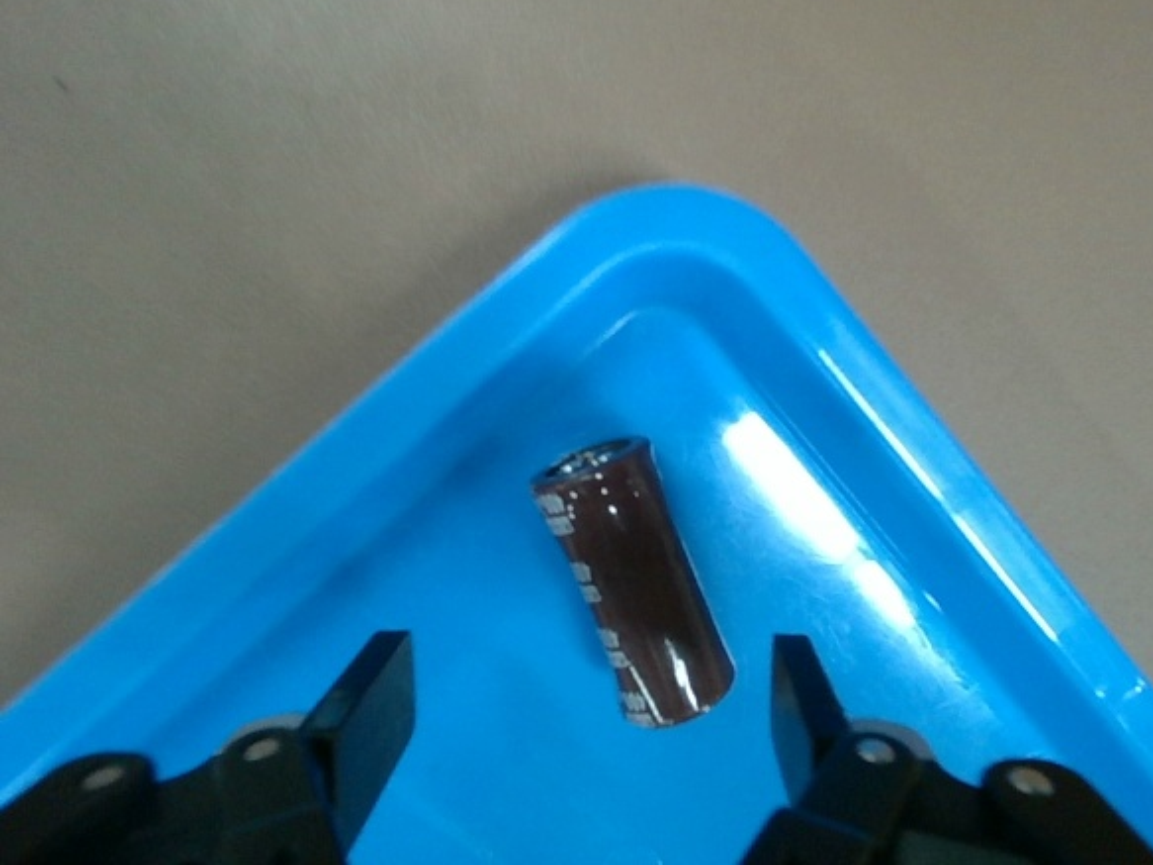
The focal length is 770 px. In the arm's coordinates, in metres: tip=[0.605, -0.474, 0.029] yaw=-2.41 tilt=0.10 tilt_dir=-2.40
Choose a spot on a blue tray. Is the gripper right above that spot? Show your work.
Blue tray: pixel (653, 250)
Going straight down, the gripper lands at: (586, 633)
Gap right in the image: about 0.015 m
Gap up in the image: about 0.093 m
Image right, in the arm's axes = (cos(yaw), sin(yaw)) = (cos(-2.41), sin(-2.41)) = (-0.744, -0.668)
Image up, in the arm's axes = (-sin(yaw), cos(yaw)) = (0.668, -0.744)
Move = gap right * image right + gap up * image up = 0.015 * (-0.744, -0.668) + 0.093 * (0.668, -0.744) = (0.051, -0.079) m
New position = tip + move = (0.605, -0.474) + (0.051, -0.079) = (0.656, -0.553) m
Distance to move = sqrt(0.051^2 + (-0.079)^2) = 0.094 m
Lined up (within 0.02 m)? 0.094 >= 0.02, so no
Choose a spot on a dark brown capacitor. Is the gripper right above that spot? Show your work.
Dark brown capacitor: pixel (633, 578)
Going straight down, the gripper lands at: (586, 633)
Gap right in the image: about 0.010 m
Gap up in the image: about 0.023 m
Image right, in the arm's axes = (cos(yaw), sin(yaw)) = (cos(-2.41), sin(-2.41)) = (-0.744, -0.668)
Image up, in the arm's axes = (-sin(yaw), cos(yaw)) = (0.668, -0.744)
Move = gap right * image right + gap up * image up = 0.010 * (-0.744, -0.668) + 0.023 * (0.668, -0.744) = (0.008, -0.024) m
New position = tip + move = (0.605, -0.474) + (0.008, -0.024) = (0.613, -0.498) m
Distance to move = sqrt(0.008^2 + (-0.024)^2) = 0.025 m
Lined up (within 0.02 m)? 0.025 >= 0.02, so no
